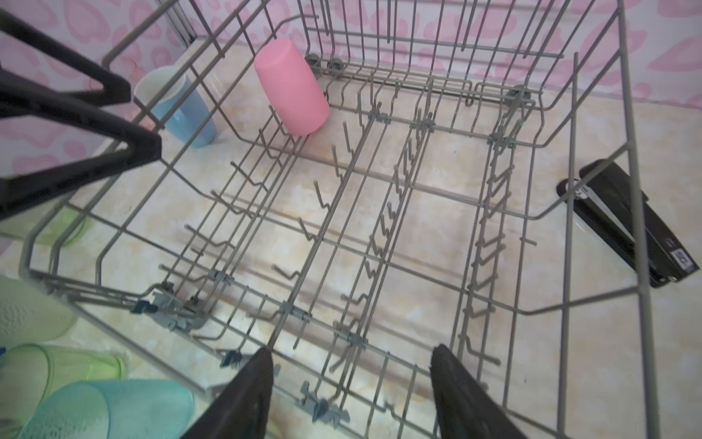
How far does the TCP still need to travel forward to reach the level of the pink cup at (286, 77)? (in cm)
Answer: 30 cm
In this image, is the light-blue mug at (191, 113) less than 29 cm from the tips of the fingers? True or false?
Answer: false
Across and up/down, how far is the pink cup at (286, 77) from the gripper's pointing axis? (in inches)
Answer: left 3 in and up 4 in
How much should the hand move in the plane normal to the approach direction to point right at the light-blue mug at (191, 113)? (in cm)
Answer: left 25 cm and up 6 cm
